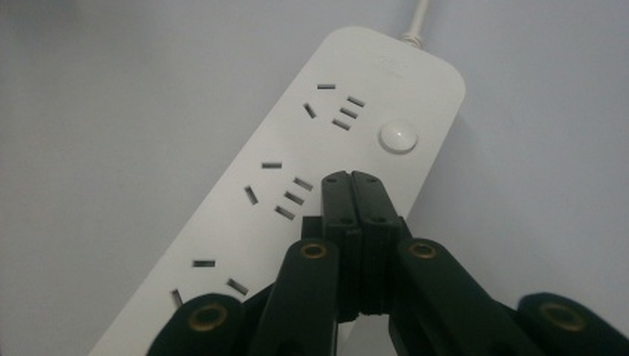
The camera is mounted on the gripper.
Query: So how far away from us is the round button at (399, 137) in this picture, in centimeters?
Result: 12.6 cm or so.
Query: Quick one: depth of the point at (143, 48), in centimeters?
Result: Depth: 18.4 cm.
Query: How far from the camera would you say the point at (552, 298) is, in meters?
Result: Close to 0.056 m.
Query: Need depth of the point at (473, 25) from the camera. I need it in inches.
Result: The point at (473, 25) sits about 7.6 in away.
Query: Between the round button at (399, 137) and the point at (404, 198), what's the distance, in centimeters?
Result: Approximately 2.5 cm.
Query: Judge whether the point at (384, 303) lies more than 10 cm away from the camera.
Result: no
